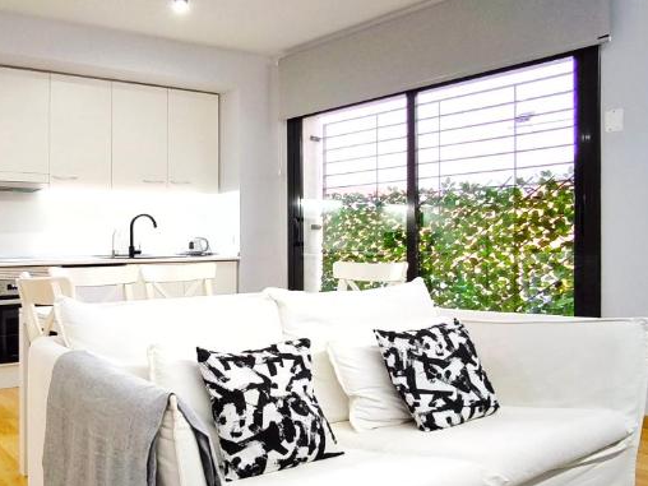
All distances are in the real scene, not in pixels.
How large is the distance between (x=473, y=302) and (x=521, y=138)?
105 cm

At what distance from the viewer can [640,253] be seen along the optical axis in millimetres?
3903

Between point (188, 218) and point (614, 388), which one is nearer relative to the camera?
point (614, 388)

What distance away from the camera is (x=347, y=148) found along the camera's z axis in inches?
219

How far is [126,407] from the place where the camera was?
1355 mm

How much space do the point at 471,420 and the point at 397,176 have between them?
3022mm

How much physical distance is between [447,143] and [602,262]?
1.31 meters

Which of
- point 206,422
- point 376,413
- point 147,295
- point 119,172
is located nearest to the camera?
point 206,422

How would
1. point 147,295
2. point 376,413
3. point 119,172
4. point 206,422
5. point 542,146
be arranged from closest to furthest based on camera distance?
point 206,422, point 376,413, point 147,295, point 542,146, point 119,172

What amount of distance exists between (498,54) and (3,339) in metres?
3.76

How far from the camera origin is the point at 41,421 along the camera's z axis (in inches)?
76.9

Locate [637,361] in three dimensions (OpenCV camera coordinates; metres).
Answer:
(1.06, 0.42, 2.48)

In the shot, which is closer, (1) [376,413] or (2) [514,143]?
(1) [376,413]

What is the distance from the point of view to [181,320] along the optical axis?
2.04 m

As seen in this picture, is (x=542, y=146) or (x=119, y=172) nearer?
(x=542, y=146)

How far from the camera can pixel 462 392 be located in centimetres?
229

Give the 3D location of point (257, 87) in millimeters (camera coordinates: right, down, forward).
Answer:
(-600, -1324, 6017)

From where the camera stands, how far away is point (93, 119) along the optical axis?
5252mm

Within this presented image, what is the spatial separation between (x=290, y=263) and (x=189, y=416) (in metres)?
4.64

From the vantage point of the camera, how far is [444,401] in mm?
2226

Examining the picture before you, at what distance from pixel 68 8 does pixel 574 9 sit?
10.3 feet

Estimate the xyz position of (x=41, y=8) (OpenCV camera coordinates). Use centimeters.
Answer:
(-192, -158, 460)

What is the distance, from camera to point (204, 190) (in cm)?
593
